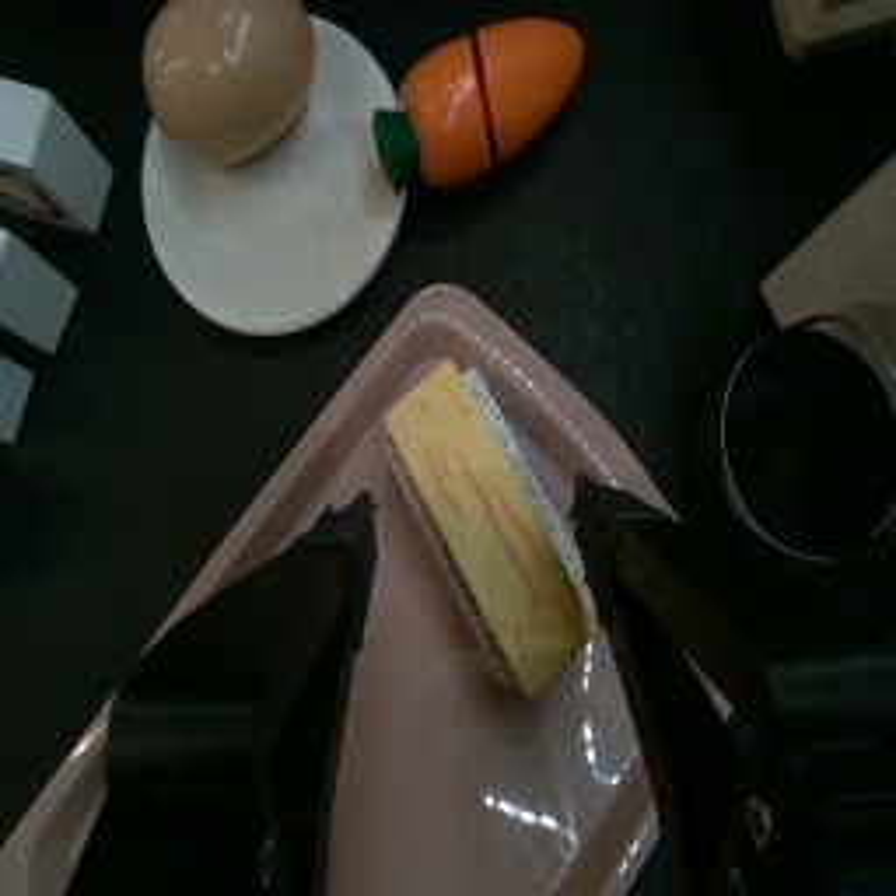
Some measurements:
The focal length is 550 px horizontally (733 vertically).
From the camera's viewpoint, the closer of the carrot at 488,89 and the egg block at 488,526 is the egg block.
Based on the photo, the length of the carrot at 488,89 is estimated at 6.8 centimeters.
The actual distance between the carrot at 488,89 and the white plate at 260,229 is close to 9.3 centimeters.
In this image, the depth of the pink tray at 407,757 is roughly 18.6 centimeters.
